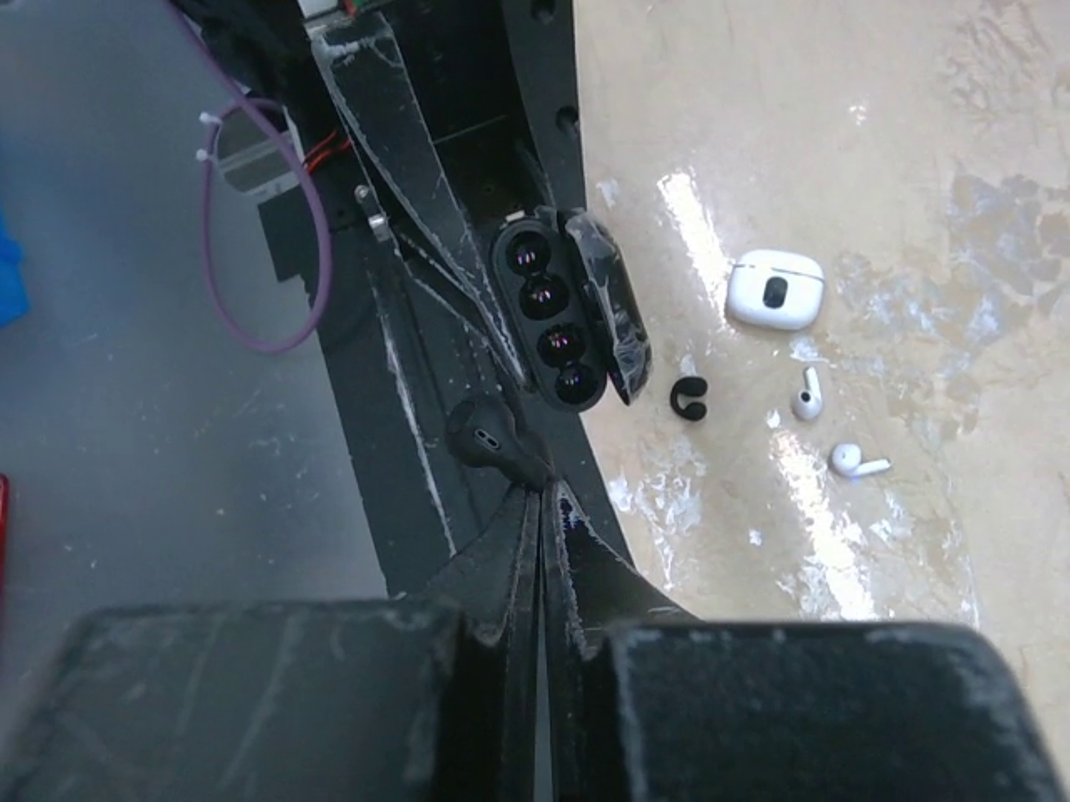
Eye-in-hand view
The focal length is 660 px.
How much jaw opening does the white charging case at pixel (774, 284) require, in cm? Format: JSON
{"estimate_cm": 5.3}
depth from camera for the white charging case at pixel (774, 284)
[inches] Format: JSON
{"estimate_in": 14.8}
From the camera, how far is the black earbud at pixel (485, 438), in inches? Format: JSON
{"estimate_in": 5.2}
